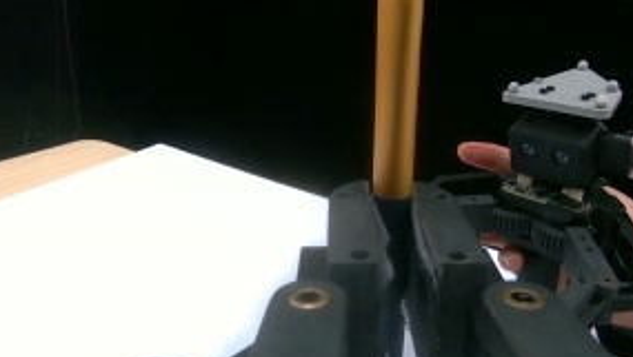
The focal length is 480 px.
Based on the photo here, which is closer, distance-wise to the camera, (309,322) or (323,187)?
(309,322)

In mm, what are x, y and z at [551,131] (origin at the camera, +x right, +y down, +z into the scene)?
(125, -25, 250)

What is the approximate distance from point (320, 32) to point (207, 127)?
437 mm

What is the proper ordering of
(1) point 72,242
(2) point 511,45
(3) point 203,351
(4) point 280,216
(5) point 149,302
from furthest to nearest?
(2) point 511,45 → (4) point 280,216 → (1) point 72,242 → (5) point 149,302 → (3) point 203,351

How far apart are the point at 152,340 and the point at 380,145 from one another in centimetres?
25.0

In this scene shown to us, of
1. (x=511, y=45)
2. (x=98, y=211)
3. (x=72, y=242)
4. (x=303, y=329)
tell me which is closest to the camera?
(x=303, y=329)

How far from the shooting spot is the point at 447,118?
44.55 inches

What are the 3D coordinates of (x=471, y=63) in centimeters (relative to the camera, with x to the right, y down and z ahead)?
(35.2, -26.1, 107.8)

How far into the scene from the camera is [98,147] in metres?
0.607

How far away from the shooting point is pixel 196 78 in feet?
4.483

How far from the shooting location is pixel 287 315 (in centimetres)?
6.7

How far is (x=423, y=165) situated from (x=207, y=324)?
93.8cm

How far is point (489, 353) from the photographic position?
66 millimetres

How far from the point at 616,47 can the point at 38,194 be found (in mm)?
1062

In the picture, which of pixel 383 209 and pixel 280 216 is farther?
pixel 280 216

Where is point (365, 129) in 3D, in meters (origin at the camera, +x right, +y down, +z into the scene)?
(0.124, -0.122, 1.209)

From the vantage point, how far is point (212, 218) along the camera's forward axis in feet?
1.476

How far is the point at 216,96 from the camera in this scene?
135.3 centimetres

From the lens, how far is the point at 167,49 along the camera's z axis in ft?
4.532

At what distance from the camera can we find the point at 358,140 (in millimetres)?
1224

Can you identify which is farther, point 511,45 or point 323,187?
point 323,187

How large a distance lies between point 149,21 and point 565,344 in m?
1.483

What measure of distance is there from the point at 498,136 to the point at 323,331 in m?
1.124
